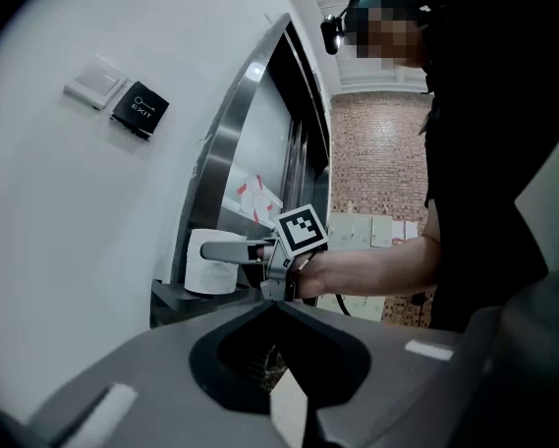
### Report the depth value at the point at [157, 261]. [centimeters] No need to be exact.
That's 23 centimeters.

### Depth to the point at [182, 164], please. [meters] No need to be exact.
It's 0.28 meters away.

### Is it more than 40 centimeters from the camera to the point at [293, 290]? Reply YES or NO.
NO.

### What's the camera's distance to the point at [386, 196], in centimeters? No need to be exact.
It's roughly 225 centimeters from the lens.

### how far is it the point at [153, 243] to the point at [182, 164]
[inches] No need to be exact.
Approximately 7 inches.

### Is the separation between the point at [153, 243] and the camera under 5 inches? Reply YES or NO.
NO.

